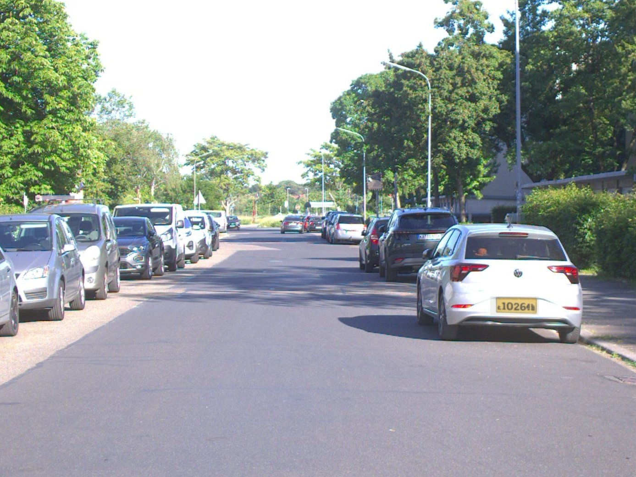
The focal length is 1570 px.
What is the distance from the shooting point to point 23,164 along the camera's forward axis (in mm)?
48754

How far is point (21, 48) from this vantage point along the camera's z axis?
4896cm

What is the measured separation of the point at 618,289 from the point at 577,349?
1120 centimetres

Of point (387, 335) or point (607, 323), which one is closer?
point (387, 335)

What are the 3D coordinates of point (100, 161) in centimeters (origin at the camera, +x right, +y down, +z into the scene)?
(-675, -239, 4869)

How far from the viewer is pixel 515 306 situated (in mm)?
18765

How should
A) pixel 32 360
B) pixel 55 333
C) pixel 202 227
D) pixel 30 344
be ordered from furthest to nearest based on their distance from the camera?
1. pixel 202 227
2. pixel 55 333
3. pixel 30 344
4. pixel 32 360

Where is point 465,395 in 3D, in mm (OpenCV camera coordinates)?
(1272, 1343, 13598)

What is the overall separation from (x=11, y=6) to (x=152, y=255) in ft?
46.2

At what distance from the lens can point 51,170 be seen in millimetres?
48507

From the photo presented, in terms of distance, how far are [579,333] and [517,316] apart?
0.88 m

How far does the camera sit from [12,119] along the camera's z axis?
161ft

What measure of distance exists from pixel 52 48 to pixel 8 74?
171 cm

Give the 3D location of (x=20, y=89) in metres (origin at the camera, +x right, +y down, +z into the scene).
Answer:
(-9.08, -4.53, 47.90)

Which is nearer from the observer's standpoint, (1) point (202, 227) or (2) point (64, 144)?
(2) point (64, 144)

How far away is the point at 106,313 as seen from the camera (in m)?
24.3

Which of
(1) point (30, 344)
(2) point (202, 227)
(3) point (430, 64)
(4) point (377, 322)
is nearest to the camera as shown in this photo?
(1) point (30, 344)

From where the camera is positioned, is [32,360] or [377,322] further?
[377,322]

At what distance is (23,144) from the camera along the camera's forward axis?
159ft

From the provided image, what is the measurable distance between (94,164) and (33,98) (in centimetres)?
276

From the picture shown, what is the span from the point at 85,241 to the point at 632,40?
2056 inches

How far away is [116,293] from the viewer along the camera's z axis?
28.9 metres

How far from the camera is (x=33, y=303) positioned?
2219 cm
